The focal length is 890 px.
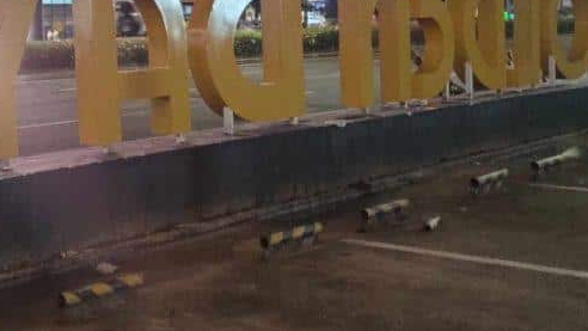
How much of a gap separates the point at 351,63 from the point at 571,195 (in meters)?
2.85

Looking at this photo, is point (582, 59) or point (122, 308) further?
point (582, 59)

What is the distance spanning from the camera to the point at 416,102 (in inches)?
490

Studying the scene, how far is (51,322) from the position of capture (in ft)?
19.8

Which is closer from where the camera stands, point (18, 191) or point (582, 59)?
point (18, 191)

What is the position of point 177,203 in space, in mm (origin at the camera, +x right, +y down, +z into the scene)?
(-1119, 369, 8565)

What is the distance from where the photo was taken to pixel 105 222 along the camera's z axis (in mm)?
7858

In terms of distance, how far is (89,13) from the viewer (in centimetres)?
757

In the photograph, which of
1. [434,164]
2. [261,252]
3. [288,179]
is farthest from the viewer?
[434,164]

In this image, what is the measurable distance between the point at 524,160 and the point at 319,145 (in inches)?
165

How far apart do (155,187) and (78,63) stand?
4.63ft

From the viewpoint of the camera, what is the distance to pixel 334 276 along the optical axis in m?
7.20

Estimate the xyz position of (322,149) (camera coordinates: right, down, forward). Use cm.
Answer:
(30, -18, 1011)

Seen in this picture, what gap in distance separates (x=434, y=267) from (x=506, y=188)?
376 cm

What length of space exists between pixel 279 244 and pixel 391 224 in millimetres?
1640

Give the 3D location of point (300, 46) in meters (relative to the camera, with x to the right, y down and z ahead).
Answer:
(0.07, -1.31, 9.82)

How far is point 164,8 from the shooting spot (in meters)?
8.24

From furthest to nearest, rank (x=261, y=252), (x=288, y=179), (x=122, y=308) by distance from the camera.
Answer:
1. (x=288, y=179)
2. (x=261, y=252)
3. (x=122, y=308)

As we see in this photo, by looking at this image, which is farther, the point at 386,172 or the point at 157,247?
the point at 386,172

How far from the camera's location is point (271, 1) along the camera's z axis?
9403 mm

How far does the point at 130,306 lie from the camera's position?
6.38 metres

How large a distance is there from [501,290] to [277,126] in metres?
3.90

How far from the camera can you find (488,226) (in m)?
9.02
